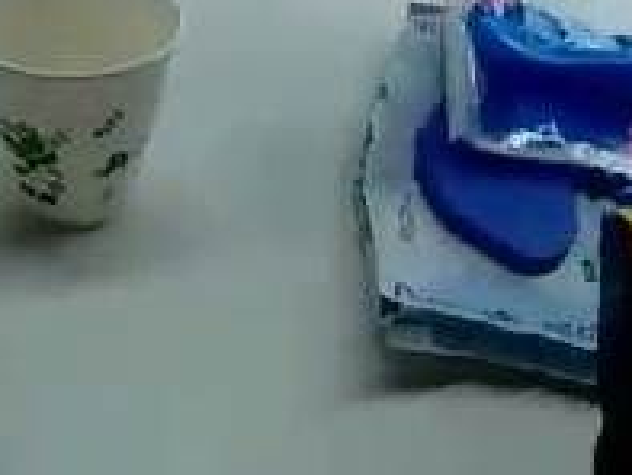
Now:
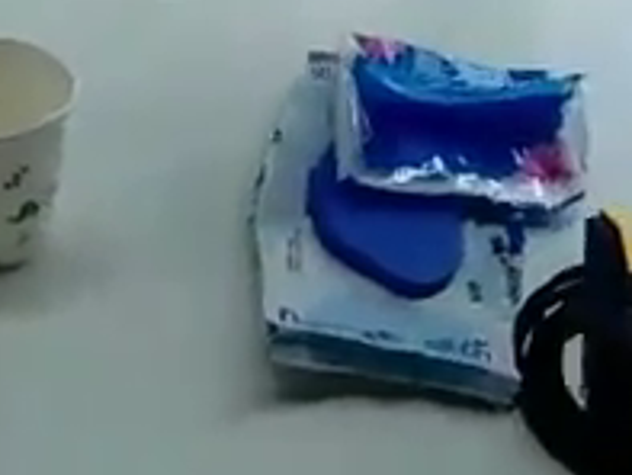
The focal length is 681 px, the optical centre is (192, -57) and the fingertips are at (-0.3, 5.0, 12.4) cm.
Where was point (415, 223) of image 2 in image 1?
[529, 193]
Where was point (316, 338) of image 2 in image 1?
[437, 318]
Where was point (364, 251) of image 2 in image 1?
[476, 223]
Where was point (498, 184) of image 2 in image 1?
[612, 155]
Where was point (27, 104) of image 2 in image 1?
[125, 38]
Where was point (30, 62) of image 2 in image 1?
out of view
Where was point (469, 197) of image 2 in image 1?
[584, 167]
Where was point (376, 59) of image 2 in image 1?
[489, 12]
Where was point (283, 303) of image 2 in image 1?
[398, 277]
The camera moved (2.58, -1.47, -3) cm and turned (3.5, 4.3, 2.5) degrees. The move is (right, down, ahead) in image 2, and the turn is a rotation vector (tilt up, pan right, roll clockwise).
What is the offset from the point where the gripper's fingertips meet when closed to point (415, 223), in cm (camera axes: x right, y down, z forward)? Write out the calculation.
In image 1: (529, 193)
Lens distortion: too large to triangulate
Estimated depth ≈ 28.3 cm
Right of the camera ≈ 10.3 cm
Down from the camera ≈ 12.9 cm
From the fingertips = (right, down, depth) - fingertips = (10.3, 12.9, 28.3) - (-0.3, 5.0, 12.4) = (10.6, 7.9, 15.9) cm
Is that point where the fingertips would close? no
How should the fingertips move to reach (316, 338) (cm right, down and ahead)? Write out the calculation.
In image 1: (437, 318)
Lens distortion: too large to triangulate
Estimated depth ≈ 20.8 cm
Right of the camera ≈ 4.4 cm
Down from the camera ≈ 13.9 cm
From the fingertips = (right, down, depth) - fingertips = (4.4, 13.9, 20.8) - (-0.3, 5.0, 12.4) = (4.7, 8.9, 8.4) cm
Is that point where the fingertips would close? no
